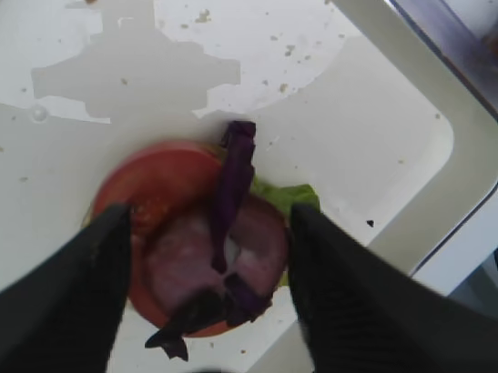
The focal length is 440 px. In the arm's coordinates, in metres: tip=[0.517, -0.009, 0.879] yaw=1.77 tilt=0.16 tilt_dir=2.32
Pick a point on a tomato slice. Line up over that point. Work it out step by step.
Tomato slice: pixel (153, 186)
Where the gripper would land: (190, 168)
Offset right in the picture ~ -0.014 m
Offset up in the picture ~ -0.007 m
Picture right, in the arm's axes = (cos(yaw), sin(yaw)) = (cos(1.77), sin(1.77)) = (-0.198, 0.980)
Picture up, in the arm's axes = (-sin(yaw), cos(yaw)) = (-0.980, -0.198)
Move = offset right * picture right + offset up * picture up = -0.014 * (-0.198, 0.980) + (-0.007) * (-0.980, -0.198) = (0.010, -0.012) m
New position = tip + move = (0.517, -0.009) + (0.010, -0.012) = (0.527, -0.021) m
Length of the move = sqrt(0.010**2 + (-0.012)**2) = 0.016 m
Already lined up (within 0.02 m)? 0.016 < 0.02, so yes
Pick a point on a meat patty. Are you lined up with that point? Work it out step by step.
Meat patty: pixel (189, 255)
Where the gripper would land: (190, 168)
Offset right in the picture ~ -0.001 m
Offset up in the picture ~ -0.035 m
Picture right, in the arm's axes = (cos(yaw), sin(yaw)) = (cos(1.77), sin(1.77)) = (-0.198, 0.980)
Picture up, in the arm's axes = (-sin(yaw), cos(yaw)) = (-0.980, -0.198)
Move = offset right * picture right + offset up * picture up = -0.001 * (-0.198, 0.980) + (-0.035) * (-0.980, -0.198) = (0.034, 0.006) m
New position = tip + move = (0.517, -0.009) + (0.034, 0.006) = (0.551, -0.003) m
Length of the move = sqrt(0.034**2 + 0.006**2) = 0.035 m
Lined up (within 0.02 m)? 0.035 >= 0.02, so no
